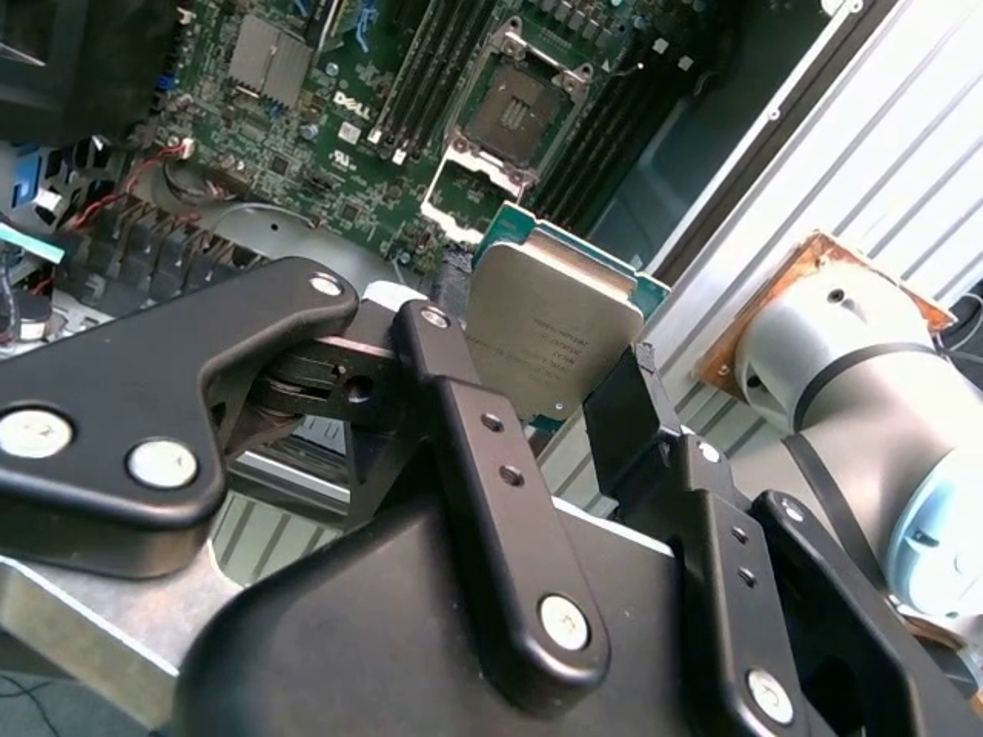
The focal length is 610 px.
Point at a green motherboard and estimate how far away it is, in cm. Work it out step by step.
Location: (387, 118)
Endpoints: (154, 135), (645, 135)
Size in pixels = 645 - 154 = 491 px
Real size: about 34.7 cm
Distance from the camera = focal length * real size / size in pixels = 610 * 34.7 / 491 = 43.1 cm
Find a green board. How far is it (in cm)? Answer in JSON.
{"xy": [332, 177], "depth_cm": 44.3}
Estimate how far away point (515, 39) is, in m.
0.389
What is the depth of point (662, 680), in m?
0.071
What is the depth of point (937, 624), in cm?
90.6
